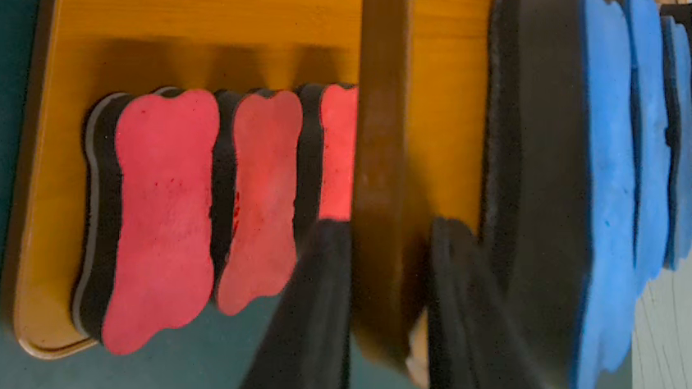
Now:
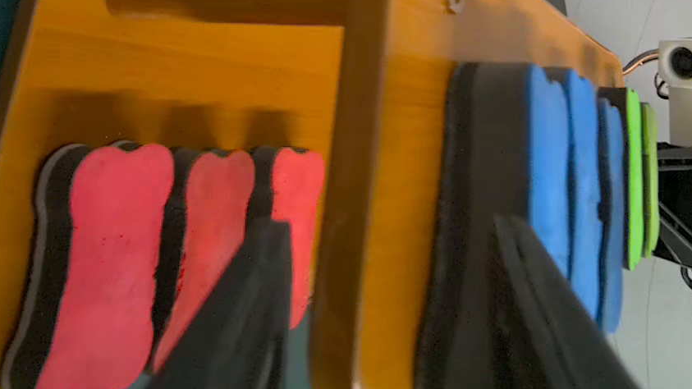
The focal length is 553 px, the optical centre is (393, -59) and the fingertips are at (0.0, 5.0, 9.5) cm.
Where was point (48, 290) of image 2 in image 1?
[105, 234]
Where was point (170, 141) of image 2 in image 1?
[214, 85]
